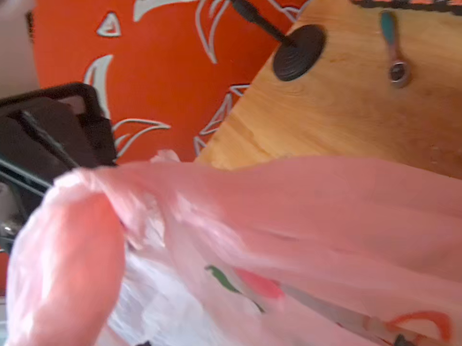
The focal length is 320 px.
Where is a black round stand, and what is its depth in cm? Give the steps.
Position in the image: (298, 55)
Edge pixels: (279, 78), (318, 26)
Apparent span = √((318 − 279)² + (78 − 26)²) = 65 px
True span ≈ 11.7 cm
Distance = focal length × true span / apparent span = 320 × 11.7 / 65 = 57.6 cm
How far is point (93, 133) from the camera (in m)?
0.171
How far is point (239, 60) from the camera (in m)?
0.715
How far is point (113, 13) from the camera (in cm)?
56.0
